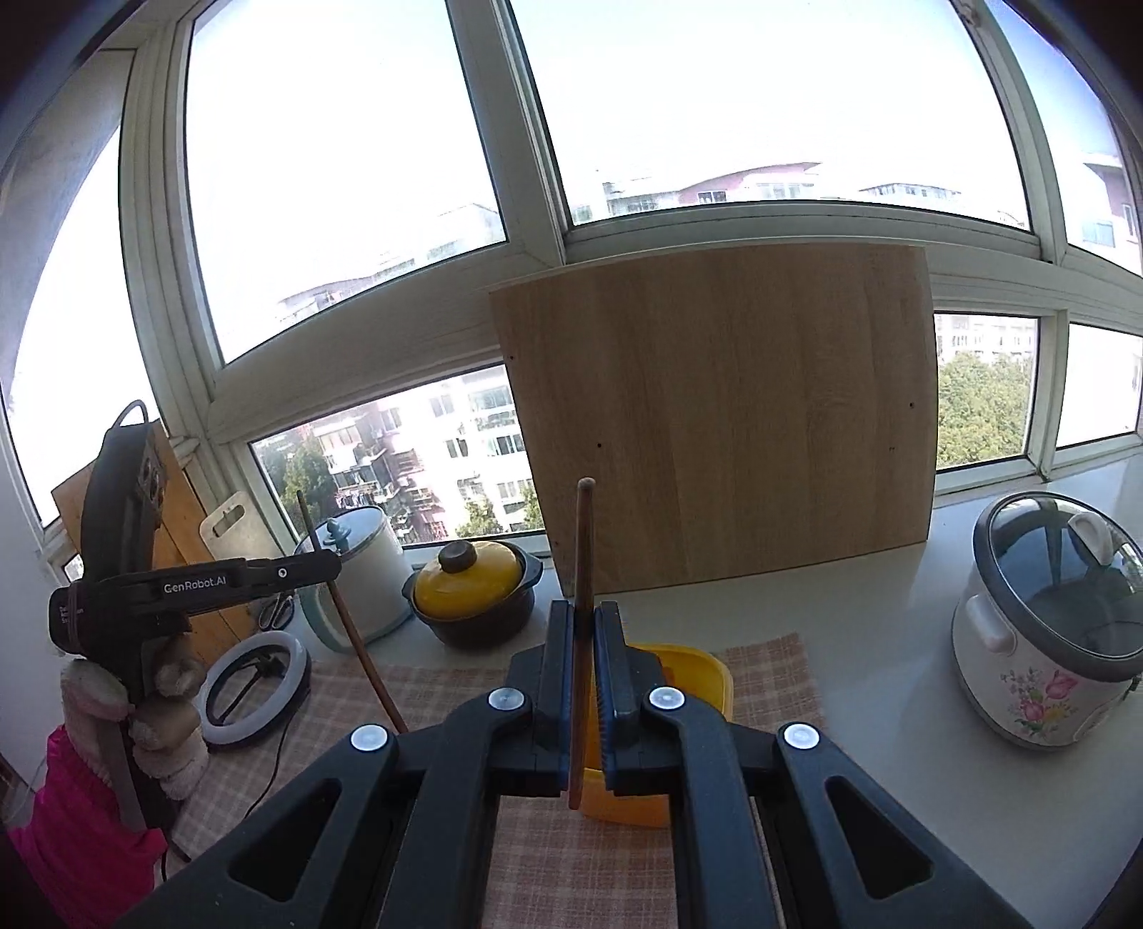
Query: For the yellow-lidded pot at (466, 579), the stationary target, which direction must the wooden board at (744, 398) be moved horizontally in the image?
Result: Left.
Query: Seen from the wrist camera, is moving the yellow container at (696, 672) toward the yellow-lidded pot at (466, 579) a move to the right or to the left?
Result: Left.
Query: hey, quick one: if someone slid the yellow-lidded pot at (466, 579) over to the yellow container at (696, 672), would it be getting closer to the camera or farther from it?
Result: Closer.
